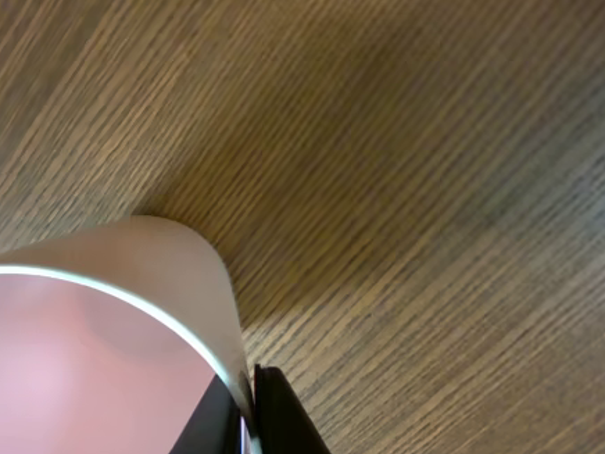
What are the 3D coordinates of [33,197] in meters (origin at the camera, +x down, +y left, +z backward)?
(-0.011, 0.104, -0.164)

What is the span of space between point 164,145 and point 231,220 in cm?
3.6

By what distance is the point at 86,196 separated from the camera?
16.2 centimetres

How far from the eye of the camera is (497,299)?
149 mm

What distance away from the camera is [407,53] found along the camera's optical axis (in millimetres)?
142

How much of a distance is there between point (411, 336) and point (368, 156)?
0.061 m

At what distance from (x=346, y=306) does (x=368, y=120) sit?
62 millimetres

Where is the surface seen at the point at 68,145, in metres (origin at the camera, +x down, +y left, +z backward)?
(-0.031, 0.088, -0.160)

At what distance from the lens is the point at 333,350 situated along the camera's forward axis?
0.520ft

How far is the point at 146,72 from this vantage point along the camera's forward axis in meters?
0.152

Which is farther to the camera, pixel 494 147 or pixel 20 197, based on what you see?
pixel 20 197

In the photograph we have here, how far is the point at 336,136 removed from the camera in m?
0.148

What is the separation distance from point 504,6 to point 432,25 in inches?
0.80

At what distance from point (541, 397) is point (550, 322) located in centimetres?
2.5

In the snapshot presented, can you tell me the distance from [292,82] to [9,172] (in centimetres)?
11.5

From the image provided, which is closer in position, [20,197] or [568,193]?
[568,193]

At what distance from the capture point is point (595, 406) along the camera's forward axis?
0.151 meters

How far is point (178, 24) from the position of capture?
0.488 ft

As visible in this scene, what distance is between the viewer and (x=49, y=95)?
158 millimetres

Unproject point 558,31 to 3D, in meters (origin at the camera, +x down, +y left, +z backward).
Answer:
(-0.057, -0.073, -0.136)
